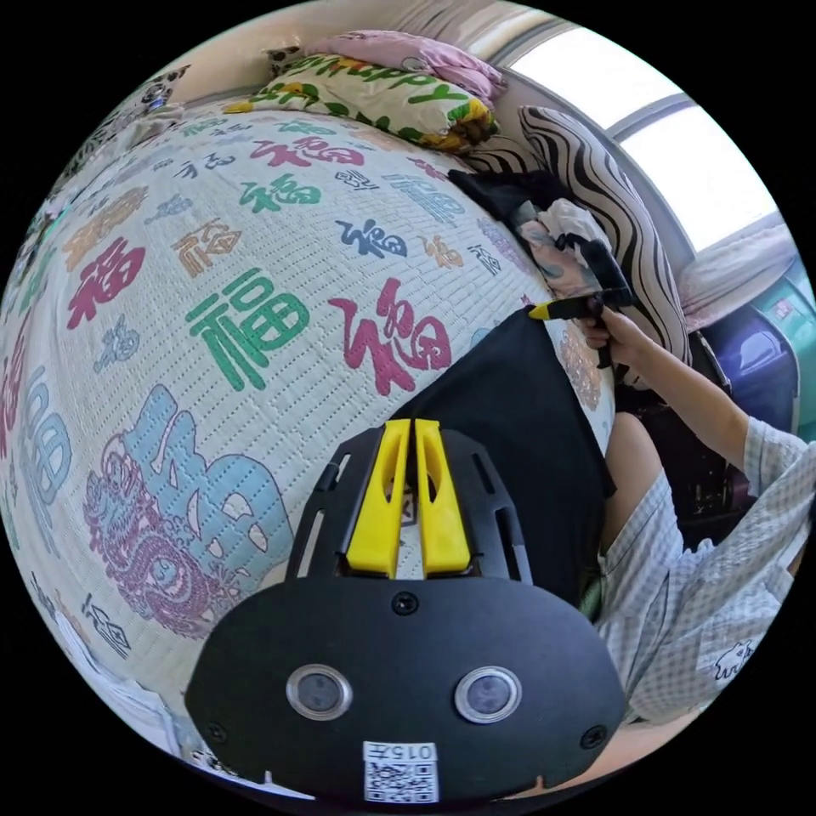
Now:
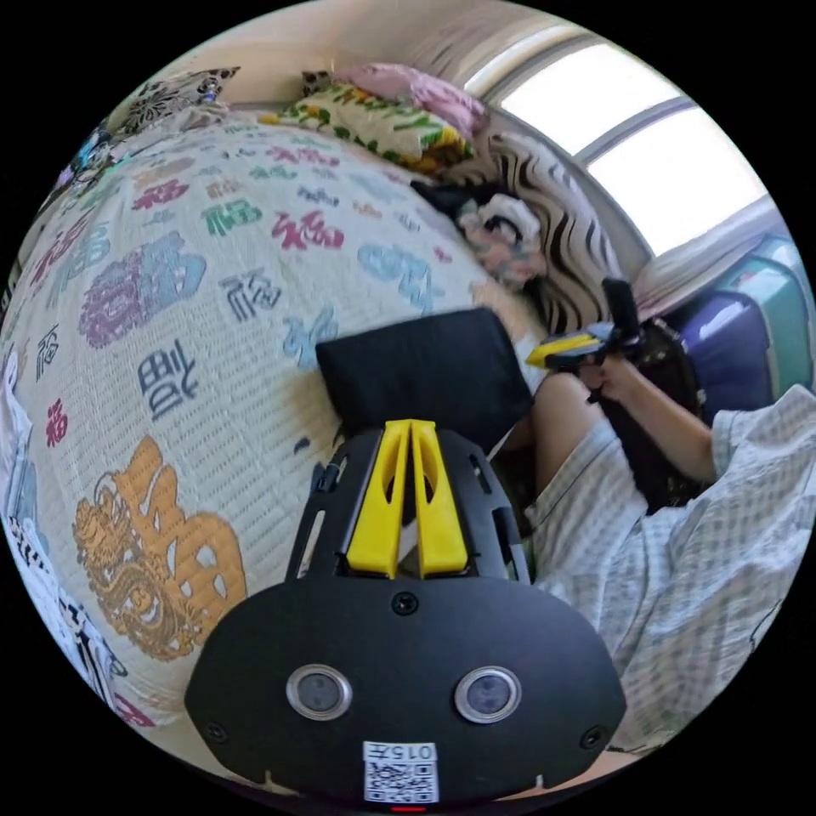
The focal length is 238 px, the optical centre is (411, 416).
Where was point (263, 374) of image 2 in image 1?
hidden
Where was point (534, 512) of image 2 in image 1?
[604, 561]
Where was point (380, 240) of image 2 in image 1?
[481, 315]
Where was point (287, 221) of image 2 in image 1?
[362, 315]
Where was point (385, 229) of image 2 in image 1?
[476, 285]
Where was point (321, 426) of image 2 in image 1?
hidden
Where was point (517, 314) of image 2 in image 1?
[591, 355]
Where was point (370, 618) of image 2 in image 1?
on the gripper
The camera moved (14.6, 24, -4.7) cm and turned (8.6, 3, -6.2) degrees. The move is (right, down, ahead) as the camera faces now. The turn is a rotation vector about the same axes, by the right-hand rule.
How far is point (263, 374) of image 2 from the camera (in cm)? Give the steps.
Same point in image 1: hidden, so can't triangulate
Estimated depth ≈ 20.7 cm
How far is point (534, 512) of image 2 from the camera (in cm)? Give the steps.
Same point in image 1: (604, 561)
Lens distortion: too large to triangulate
Estimated depth ≈ 38.1 cm
